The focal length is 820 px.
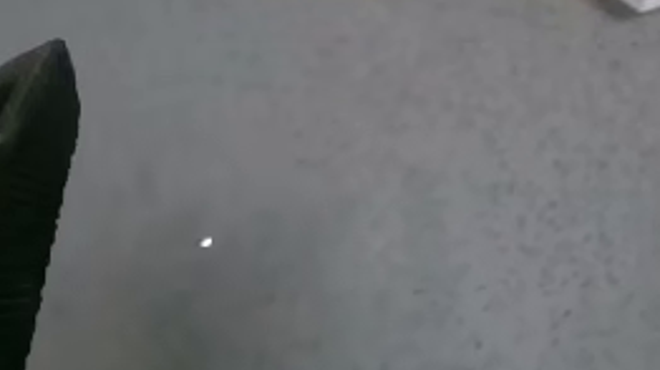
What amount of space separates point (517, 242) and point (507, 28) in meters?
0.144

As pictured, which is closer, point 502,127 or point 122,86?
point 502,127

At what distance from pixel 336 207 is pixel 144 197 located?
4.54 inches

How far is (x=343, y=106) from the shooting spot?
0.501 m

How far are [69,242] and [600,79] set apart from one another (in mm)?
333

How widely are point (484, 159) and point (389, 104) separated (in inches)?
2.66

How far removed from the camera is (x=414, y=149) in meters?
0.485

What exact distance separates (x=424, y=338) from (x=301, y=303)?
69 millimetres

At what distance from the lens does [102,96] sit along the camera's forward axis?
1.712 ft

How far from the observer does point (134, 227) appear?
1.579ft

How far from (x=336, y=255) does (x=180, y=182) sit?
0.106 metres

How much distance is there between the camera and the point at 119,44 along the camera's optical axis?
1.767 ft

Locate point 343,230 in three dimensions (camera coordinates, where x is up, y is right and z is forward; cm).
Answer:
(-2.5, 0.8, 46.8)

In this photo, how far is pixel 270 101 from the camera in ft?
1.667

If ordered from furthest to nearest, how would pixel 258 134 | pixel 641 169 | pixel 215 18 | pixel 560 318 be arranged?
pixel 215 18
pixel 258 134
pixel 641 169
pixel 560 318

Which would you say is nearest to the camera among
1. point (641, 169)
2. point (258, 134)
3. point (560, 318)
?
point (560, 318)

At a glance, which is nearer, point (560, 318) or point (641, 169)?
point (560, 318)

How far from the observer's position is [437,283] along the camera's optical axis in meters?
0.451

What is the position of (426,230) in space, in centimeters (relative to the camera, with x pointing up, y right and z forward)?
(-2.4, 5.4, 46.4)

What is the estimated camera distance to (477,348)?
0.435m

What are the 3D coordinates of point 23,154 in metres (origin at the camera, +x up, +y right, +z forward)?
(0.004, -0.037, 0.097)

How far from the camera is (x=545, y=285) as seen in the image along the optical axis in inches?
17.51

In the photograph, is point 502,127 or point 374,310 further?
point 502,127
